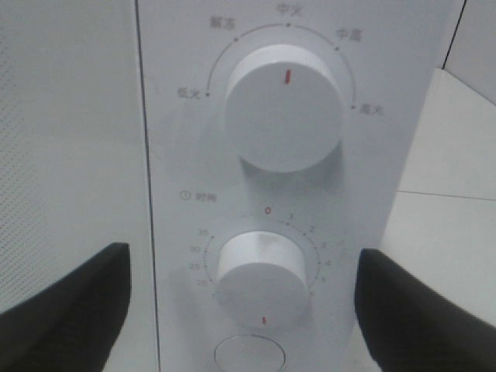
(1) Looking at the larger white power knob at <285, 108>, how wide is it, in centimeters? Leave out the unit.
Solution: 3.5
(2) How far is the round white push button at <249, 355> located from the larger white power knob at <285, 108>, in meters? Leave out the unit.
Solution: 0.136
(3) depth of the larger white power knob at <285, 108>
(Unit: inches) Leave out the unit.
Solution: 4.5
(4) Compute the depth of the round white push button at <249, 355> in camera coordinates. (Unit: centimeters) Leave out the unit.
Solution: 19.3
